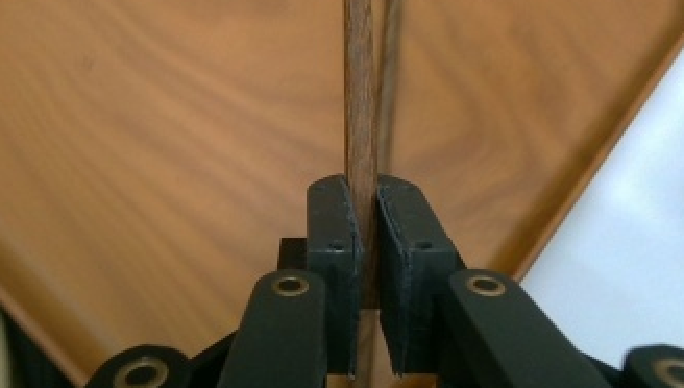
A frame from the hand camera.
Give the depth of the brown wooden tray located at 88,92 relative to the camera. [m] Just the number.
0.158

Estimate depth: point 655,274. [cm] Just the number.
15.6

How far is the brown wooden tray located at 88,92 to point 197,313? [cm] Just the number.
8.9

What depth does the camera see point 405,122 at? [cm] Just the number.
16.3

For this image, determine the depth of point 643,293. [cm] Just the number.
15.4

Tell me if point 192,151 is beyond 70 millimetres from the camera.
Yes.

